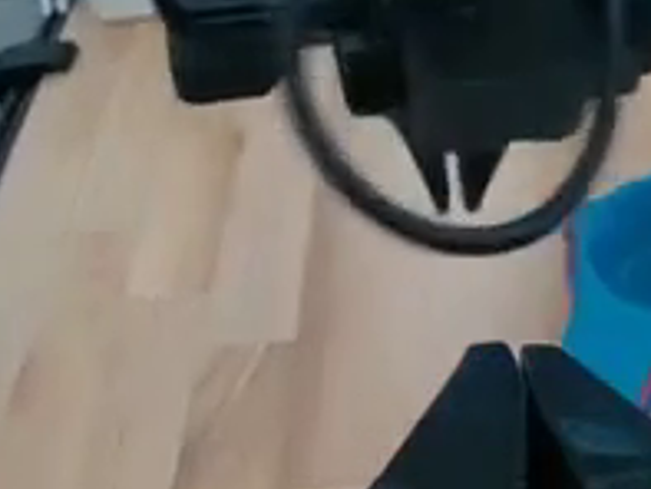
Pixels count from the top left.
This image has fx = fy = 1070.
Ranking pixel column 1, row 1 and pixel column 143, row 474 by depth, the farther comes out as pixel column 1, row 1.
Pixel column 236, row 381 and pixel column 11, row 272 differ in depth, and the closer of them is pixel column 236, row 381.
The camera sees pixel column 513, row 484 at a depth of 74 millimeters.
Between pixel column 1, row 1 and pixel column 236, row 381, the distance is 433 millimeters.
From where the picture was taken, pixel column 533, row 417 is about 87 millimeters away.
